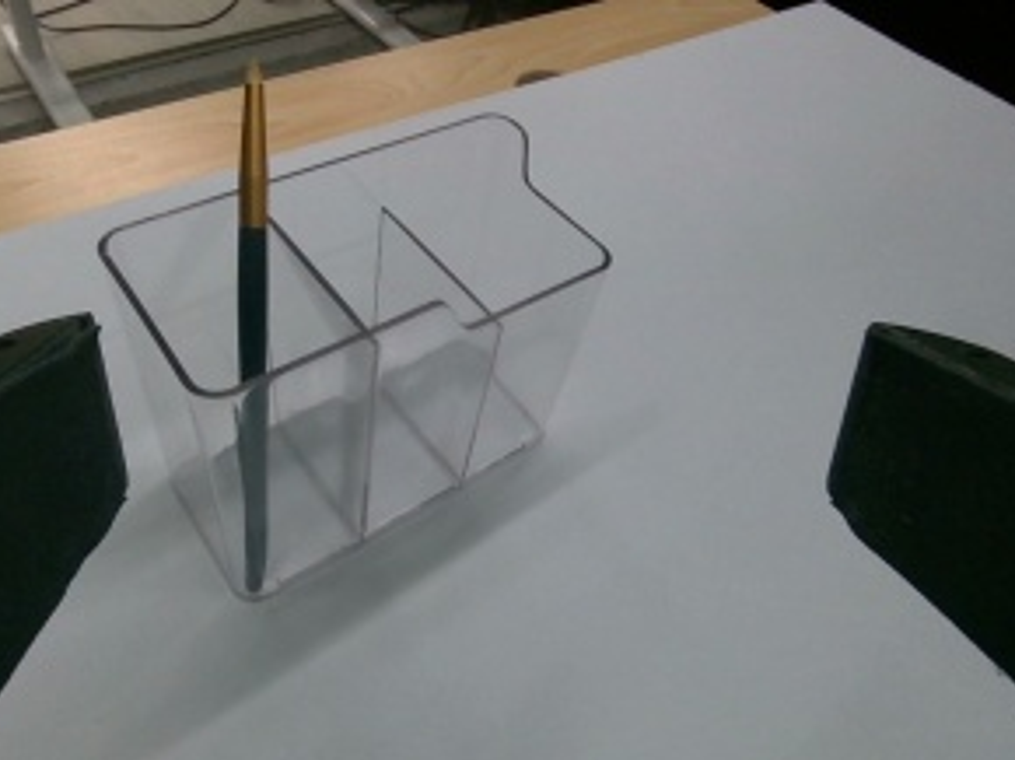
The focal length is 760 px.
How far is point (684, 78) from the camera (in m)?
0.47
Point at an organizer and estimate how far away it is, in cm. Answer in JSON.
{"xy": [435, 271], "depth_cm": 22.2}
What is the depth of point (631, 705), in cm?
22.8
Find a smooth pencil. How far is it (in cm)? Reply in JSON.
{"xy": [257, 145], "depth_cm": 18.8}
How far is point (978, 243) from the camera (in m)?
0.40
